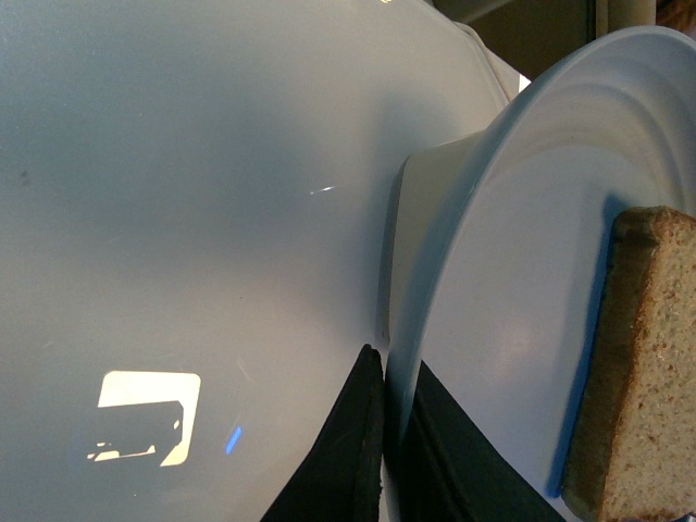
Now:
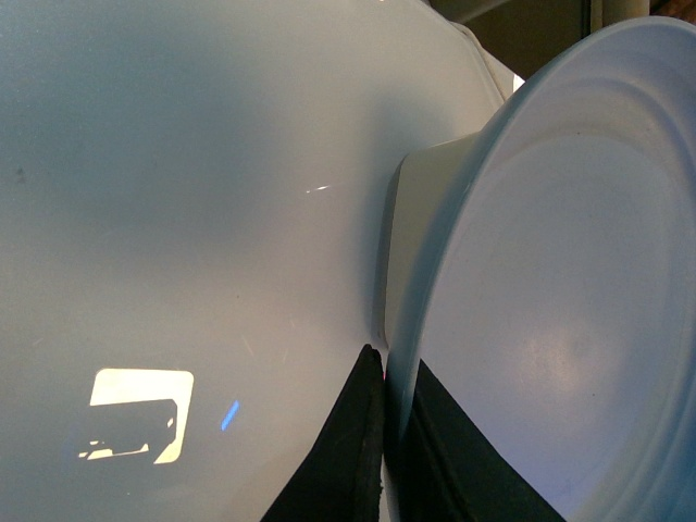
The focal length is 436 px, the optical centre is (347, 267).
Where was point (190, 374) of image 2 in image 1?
[197, 376]
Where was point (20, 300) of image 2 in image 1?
[26, 303]
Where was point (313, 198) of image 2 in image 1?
[317, 199]
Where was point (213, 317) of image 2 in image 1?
[218, 318]
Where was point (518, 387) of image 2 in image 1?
[527, 391]
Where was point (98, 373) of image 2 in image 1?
[106, 376]
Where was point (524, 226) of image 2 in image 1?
[533, 230]
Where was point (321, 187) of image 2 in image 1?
[325, 188]
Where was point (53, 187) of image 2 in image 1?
[59, 190]
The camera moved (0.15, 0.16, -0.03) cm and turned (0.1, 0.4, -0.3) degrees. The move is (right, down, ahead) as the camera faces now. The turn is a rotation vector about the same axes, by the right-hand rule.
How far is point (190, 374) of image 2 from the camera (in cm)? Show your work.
Same point in image 1: (197, 376)
Lens distortion: small
With the camera's turn undone = (197, 376) rotated by (-0.1, -0.4, 0.3) degrees = (193, 376)
Disparity in x = 193 - 190 = 3 px, too small to triangulate
Estimated depth ≈ 37.0 cm
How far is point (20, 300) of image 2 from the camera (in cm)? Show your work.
Same point in image 1: (26, 303)
Lens distortion: small
With the camera's turn undone = (26, 303) rotated by (-0.1, -0.4, 0.3) degrees = (21, 302)
Disparity in y = 302 - 300 = 2 px, too small to triangulate
Estimated depth ≈ 30.0 cm
